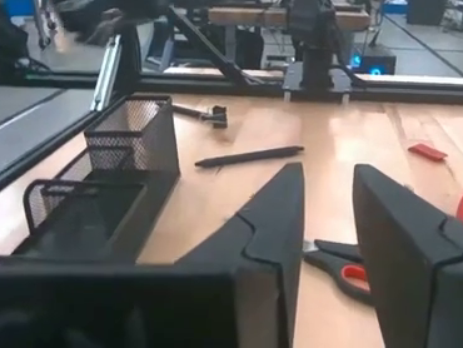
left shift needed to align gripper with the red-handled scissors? no
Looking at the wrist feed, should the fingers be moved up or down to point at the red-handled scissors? down
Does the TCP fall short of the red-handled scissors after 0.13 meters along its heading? yes
